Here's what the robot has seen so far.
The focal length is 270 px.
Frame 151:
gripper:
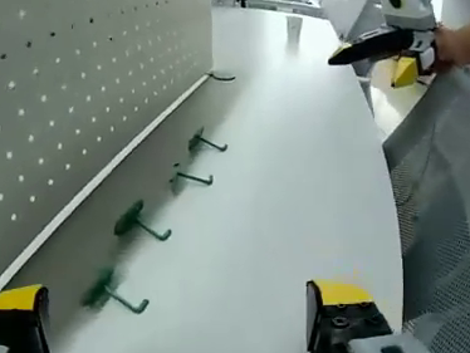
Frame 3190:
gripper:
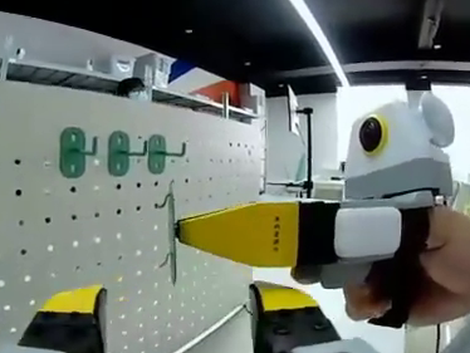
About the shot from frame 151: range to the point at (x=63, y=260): 20.2 cm
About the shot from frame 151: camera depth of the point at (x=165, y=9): 31.5 cm
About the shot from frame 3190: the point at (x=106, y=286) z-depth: 23.7 cm
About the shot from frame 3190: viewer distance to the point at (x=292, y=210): 10.3 cm
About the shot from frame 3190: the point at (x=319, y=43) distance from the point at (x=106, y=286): 384.3 cm
